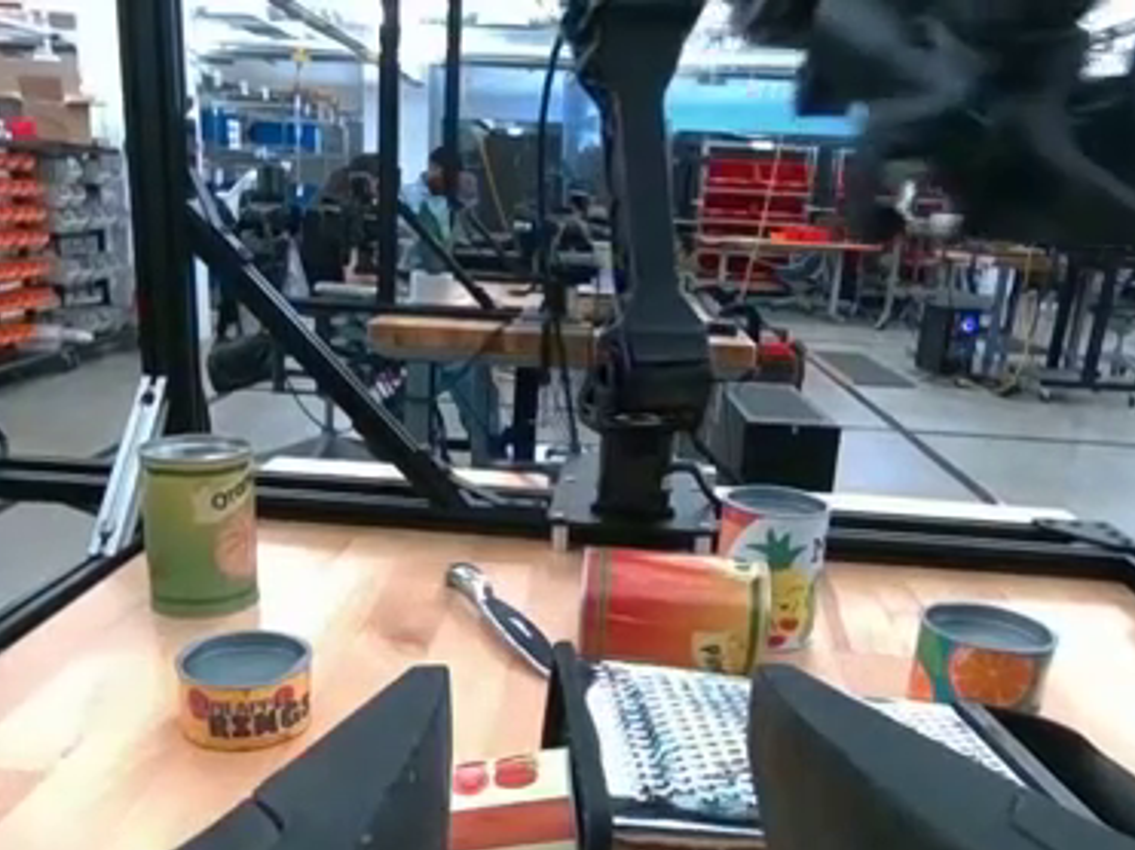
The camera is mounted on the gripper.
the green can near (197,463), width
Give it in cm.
Roughly 6.3cm.

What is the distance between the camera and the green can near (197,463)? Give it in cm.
Roughly 57.2cm.

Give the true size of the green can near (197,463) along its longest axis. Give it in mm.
Roughly 109mm.

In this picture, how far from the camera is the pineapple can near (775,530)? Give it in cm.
Roughly 57.5cm.

